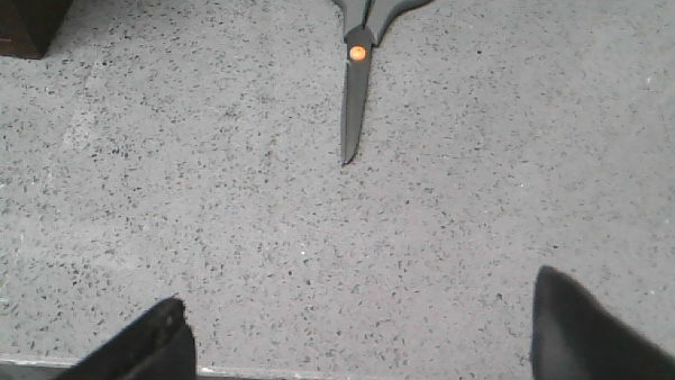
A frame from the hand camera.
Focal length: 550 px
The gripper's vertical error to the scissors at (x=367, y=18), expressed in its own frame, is 44 millimeters up.
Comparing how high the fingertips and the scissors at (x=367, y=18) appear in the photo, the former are lower.
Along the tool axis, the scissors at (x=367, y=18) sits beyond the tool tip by 285 millimeters.
